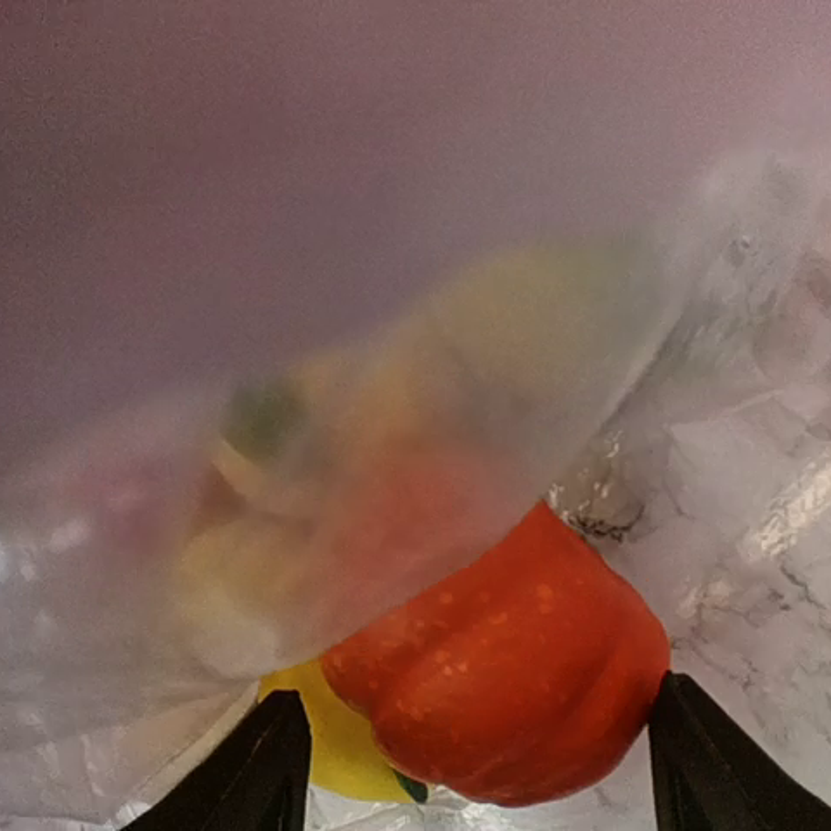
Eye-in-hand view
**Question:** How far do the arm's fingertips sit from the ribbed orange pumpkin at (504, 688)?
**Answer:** The straight-line distance between the gripper tips and the ribbed orange pumpkin at (504, 688) is 1.6 cm.

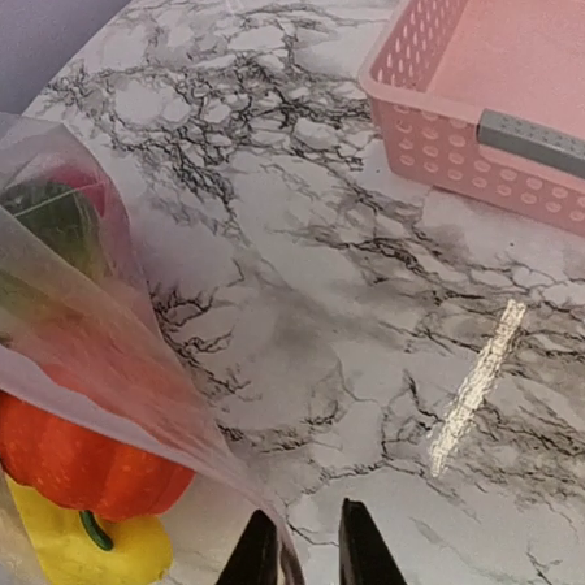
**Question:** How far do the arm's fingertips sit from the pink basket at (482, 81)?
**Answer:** The straight-line distance between the gripper tips and the pink basket at (482, 81) is 31.1 cm.

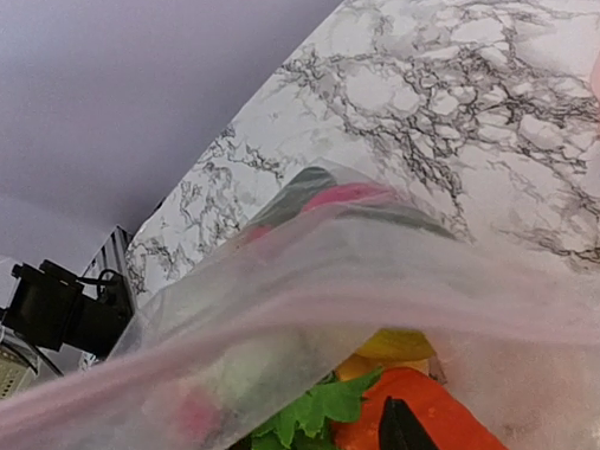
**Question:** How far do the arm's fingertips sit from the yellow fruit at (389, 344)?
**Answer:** The straight-line distance between the gripper tips and the yellow fruit at (389, 344) is 7.2 cm.

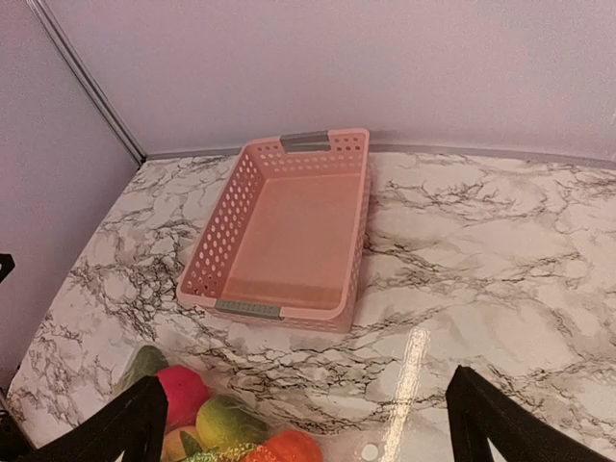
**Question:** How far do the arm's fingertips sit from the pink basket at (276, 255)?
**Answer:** The straight-line distance between the gripper tips and the pink basket at (276, 255) is 38.5 cm.

